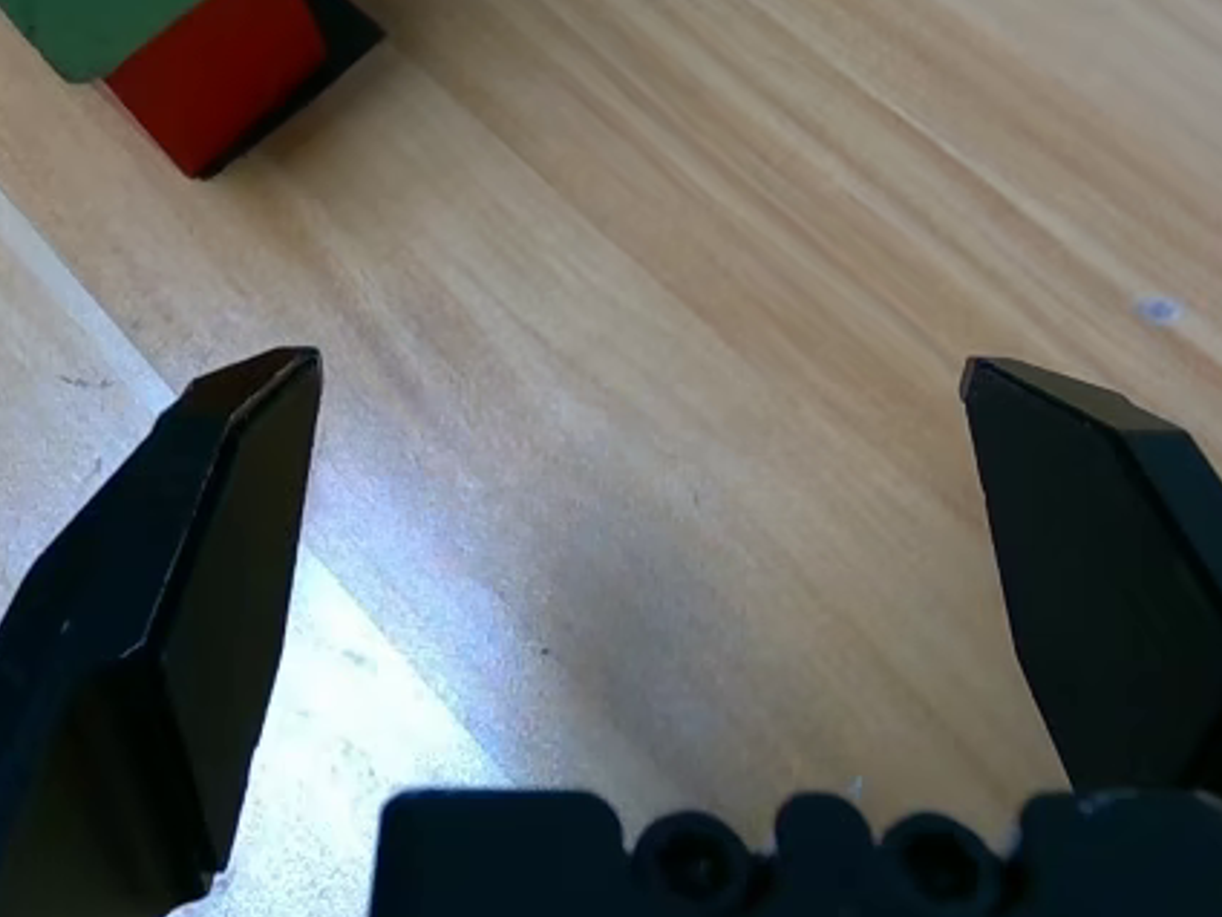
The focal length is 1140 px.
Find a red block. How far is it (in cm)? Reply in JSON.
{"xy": [246, 47], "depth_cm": 21.4}
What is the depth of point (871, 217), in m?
0.211
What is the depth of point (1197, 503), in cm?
9.2
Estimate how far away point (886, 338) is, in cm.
20.3
